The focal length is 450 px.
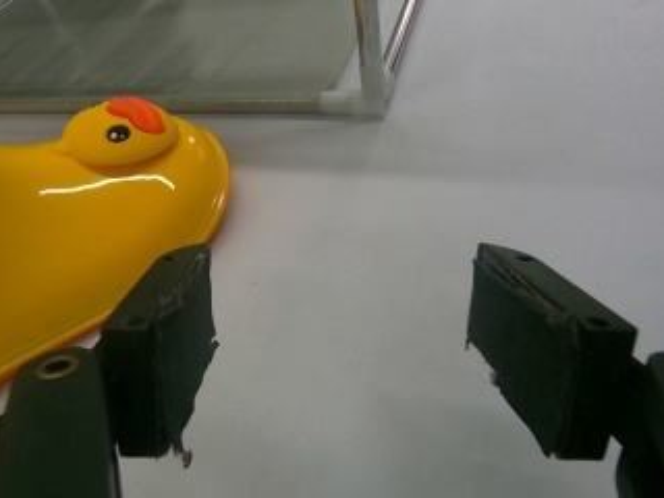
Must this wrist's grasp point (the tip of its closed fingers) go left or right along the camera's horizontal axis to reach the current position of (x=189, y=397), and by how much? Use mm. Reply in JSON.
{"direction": "left", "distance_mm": 26}

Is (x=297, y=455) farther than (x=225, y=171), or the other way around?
(x=225, y=171)

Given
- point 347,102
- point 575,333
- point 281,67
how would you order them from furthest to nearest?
point 281,67
point 347,102
point 575,333

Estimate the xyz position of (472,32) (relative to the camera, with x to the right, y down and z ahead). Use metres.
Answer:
(0.080, -0.125, 0.264)

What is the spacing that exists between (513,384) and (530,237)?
0.321 feet

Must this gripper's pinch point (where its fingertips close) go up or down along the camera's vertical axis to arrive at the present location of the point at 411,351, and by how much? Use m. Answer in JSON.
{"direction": "down", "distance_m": 0.027}

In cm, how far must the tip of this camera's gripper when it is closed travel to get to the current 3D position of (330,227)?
7.8

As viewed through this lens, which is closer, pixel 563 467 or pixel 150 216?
pixel 563 467

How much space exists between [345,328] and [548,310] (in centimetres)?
9.0

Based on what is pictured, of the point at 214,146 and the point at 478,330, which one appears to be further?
the point at 214,146

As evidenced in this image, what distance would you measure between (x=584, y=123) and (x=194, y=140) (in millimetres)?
169

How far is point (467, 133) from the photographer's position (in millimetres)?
211

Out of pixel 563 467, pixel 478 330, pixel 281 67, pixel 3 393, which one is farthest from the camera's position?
pixel 281 67

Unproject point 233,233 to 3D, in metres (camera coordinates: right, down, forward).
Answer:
(-0.043, -0.007, 0.195)

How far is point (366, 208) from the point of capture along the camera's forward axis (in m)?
0.19

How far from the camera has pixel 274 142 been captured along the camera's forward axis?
231 millimetres

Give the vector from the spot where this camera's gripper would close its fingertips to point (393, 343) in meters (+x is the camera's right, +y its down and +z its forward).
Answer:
(0.019, 0.025, 0.040)

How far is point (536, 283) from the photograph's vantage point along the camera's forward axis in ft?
0.27

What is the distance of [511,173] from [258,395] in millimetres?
134

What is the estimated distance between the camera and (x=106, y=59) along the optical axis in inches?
12.61

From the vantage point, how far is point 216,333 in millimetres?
165

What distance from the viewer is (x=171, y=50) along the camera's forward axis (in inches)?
12.22

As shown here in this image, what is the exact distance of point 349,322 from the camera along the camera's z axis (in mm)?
160

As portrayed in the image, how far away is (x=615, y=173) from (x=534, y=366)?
0.14m

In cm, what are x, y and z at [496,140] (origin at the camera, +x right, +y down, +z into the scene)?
(7.3, -4.9, 20.6)

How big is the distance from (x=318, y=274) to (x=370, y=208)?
0.127 feet

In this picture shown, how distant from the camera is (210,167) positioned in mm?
186
